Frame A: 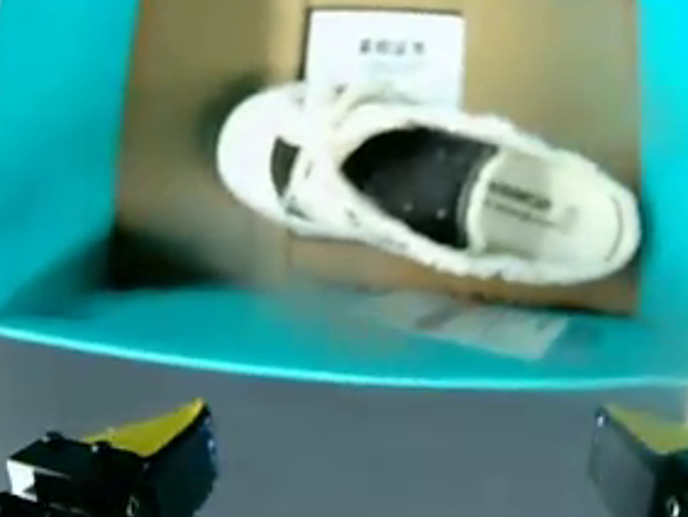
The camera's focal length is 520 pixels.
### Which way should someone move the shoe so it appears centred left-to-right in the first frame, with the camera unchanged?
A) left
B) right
A

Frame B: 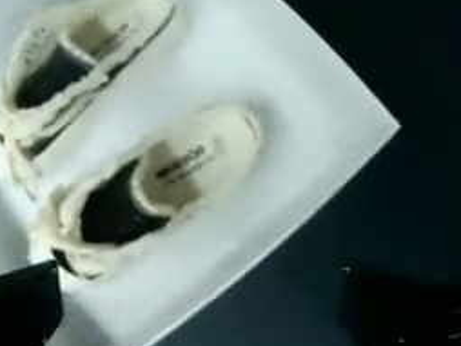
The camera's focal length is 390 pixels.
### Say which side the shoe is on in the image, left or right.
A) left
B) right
A

